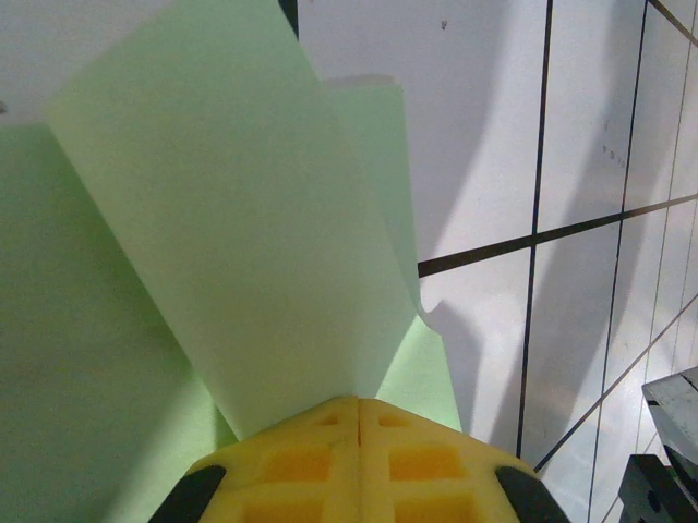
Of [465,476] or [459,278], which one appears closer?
[465,476]

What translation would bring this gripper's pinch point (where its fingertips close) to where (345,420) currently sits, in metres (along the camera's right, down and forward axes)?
(-0.002, -0.005, -0.014)

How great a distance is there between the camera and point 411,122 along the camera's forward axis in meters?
0.096

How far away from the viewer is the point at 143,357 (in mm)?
63

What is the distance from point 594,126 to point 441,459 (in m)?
0.158

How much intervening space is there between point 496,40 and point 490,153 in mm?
29

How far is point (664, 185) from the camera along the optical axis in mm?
266

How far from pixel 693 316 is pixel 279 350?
49.3 centimetres

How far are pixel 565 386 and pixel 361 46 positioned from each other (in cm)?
17.3

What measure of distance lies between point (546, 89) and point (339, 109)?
92mm

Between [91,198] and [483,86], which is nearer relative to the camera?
[91,198]

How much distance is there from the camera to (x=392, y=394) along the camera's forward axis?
99 mm

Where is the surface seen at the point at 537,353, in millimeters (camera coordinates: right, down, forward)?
(72, 34, 163)

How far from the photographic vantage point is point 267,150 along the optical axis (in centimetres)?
6.7

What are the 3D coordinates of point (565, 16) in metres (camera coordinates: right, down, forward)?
(0.072, -0.082, 0.141)

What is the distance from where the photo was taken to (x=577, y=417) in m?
0.210

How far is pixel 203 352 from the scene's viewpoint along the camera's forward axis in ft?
0.216

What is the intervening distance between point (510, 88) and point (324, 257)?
85mm

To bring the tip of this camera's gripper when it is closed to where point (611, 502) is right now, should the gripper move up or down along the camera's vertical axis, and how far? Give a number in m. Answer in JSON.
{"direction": "down", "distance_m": 0.126}

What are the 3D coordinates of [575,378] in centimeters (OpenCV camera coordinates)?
(10.6, 5.3, 19.9)

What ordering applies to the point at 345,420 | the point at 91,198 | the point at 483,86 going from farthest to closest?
the point at 483,86 > the point at 345,420 > the point at 91,198

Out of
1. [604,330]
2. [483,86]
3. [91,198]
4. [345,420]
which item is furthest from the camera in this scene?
[604,330]

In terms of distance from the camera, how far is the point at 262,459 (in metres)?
0.067

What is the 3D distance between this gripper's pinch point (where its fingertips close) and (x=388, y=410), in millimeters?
13

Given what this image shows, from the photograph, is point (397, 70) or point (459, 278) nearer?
point (397, 70)

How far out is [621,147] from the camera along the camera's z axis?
19.8cm

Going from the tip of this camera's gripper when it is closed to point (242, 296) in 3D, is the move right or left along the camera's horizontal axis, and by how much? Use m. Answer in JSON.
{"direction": "left", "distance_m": 0.018}
